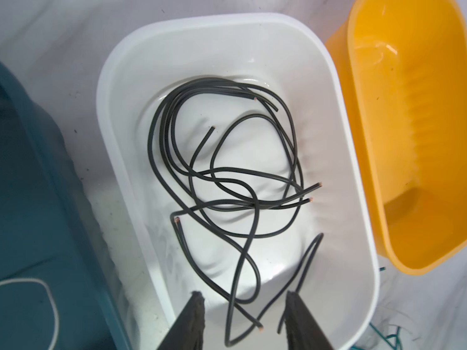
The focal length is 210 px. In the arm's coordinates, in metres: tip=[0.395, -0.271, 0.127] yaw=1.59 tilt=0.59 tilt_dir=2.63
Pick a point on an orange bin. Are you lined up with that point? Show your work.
Orange bin: at (400, 46)
Going straight down, the gripper lands at: (209, 248)
Error right in the picture ≈ 0.226 m
Error up in the picture ≈ 0.213 m
Picture right, in the arm's axes = (cos(yaw), sin(yaw)) = (cos(1.59), sin(1.59)) = (-0.019, 1.000)
Picture up, in the arm's axes = (-sin(yaw), cos(yaw)) = (-1.000, -0.019)
Move = error right × picture right + error up × picture up = 0.226 × (-0.019, 1.000) + 0.213 × (-1.000, -0.019) = (-0.217, 0.222) m
New position = tip + move = (0.395, -0.271) + (-0.217, 0.222) = (0.178, -0.049) m
Length of the move = √((-0.217)² + 0.222²) = 0.310 m
Lined up (within 0.02 m)? 0.310 ≥ 0.02, so no
